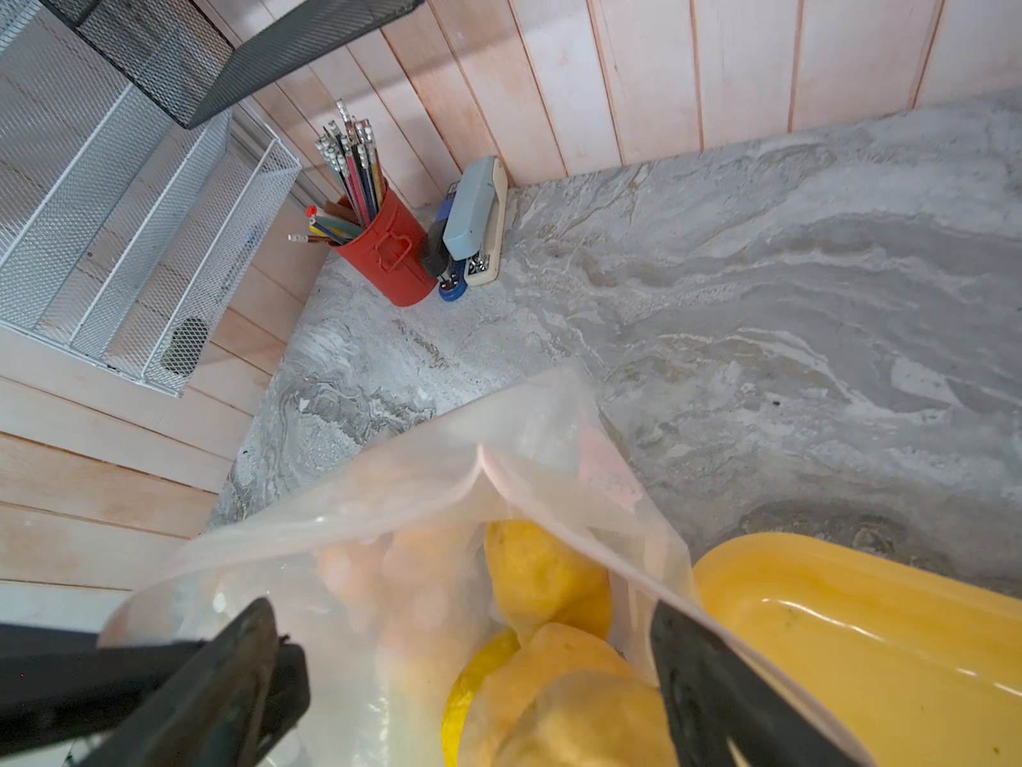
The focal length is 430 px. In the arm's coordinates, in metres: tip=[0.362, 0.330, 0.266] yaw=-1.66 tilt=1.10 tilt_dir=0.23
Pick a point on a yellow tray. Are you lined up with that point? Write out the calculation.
Yellow tray: at (957, 675)
Going straight down, the gripper lands at: (668, 650)
Error right in the picture ≈ 0.131 m
Error up in the picture ≈ -0.008 m
Picture right, in the arm's axes = (cos(yaw), sin(yaw)) = (cos(-1.66), sin(-1.66)) = (-0.089, -0.996)
Picture up, in the arm's axes = (-sin(yaw), cos(yaw)) = (0.996, -0.089)
Move = error right × picture right + error up × picture up = 0.131 × (-0.089, -0.996) + (-0.008) × (0.996, -0.089) = (-0.020, -0.130) m
New position = tip + move = (0.362, 0.330) + (-0.020, -0.130) = (0.342, 0.200) m
Distance to move = √((-0.020)² + (-0.130)²) = 0.132 m
Lined up (within 0.02 m)? 0.132 ≥ 0.02, so no
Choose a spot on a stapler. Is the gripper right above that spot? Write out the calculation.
Stapler: at (476, 216)
Going straight down, the gripper lands at: (668, 650)
Error right in the picture ≈ -0.104 m
Error up in the picture ≈ 0.383 m
Picture right, in the arm's axes = (cos(yaw), sin(yaw)) = (cos(-1.66), sin(-1.66)) = (-0.089, -0.996)
Picture up, in the arm's axes = (-sin(yaw), cos(yaw)) = (0.996, -0.089)
Move = error right × picture right + error up × picture up = -0.104 × (-0.089, -0.996) + 0.383 × (0.996, -0.089) = (0.391, 0.069) m
New position = tip + move = (0.362, 0.330) + (0.391, 0.069) = (0.753, 0.399) m
Distance to move = √(0.391² + 0.069²) = 0.397 m
Lined up (within 0.02 m)? 0.397 ≥ 0.02, so no
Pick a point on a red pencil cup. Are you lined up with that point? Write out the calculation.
Red pencil cup: at (382, 251)
Going straight down, the gripper lands at: (668, 650)
Error right in the picture ≈ -0.207 m
Error up in the picture ≈ 0.360 m
Picture right, in the arm's axes = (cos(yaw), sin(yaw)) = (cos(-1.66), sin(-1.66)) = (-0.089, -0.996)
Picture up, in the arm's axes = (-sin(yaw), cos(yaw)) = (0.996, -0.089)
Move = error right × picture right + error up × picture up = -0.207 × (-0.089, -0.996) + 0.360 × (0.996, -0.089) = (0.377, 0.174) m
New position = tip + move = (0.362, 0.330) + (0.377, 0.174) = (0.739, 0.504) m
Distance to move = √(0.377² + 0.174²) = 0.415 m
Lined up (within 0.02 m)? 0.415 ≥ 0.02, so no
